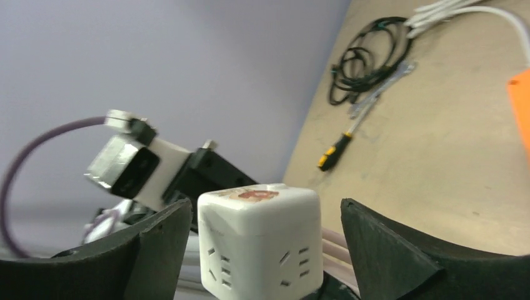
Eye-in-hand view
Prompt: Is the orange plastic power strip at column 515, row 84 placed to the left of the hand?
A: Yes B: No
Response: B

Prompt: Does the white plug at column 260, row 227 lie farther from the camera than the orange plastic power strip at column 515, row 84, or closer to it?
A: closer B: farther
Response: A

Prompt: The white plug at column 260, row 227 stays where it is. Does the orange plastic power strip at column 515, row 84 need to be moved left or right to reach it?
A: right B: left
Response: B

